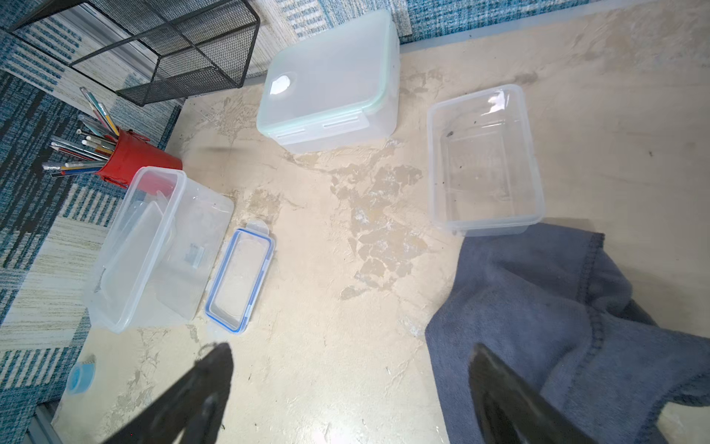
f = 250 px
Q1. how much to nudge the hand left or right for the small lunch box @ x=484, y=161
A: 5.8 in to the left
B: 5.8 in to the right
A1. B

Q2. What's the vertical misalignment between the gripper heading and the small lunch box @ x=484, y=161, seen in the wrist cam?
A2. 0.7 in up

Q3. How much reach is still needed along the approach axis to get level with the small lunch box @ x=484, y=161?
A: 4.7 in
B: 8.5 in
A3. B

